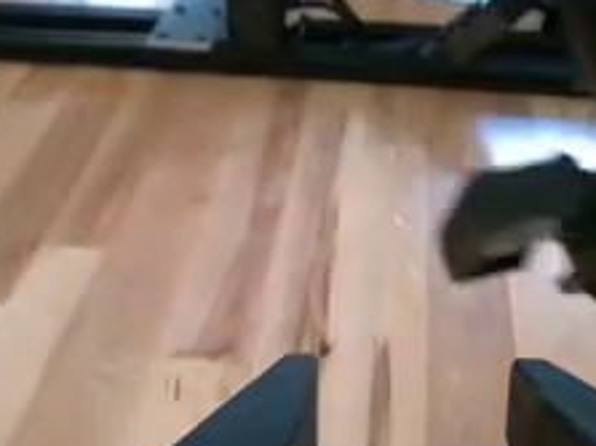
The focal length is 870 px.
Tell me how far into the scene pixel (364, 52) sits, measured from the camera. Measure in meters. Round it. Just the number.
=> 0.67
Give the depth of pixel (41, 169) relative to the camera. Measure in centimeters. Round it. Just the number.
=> 57
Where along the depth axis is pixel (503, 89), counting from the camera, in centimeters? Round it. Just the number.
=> 65
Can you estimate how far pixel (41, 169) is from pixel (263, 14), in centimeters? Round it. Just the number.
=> 21
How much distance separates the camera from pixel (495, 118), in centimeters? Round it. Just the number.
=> 62
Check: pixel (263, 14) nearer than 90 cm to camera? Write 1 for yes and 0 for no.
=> 1
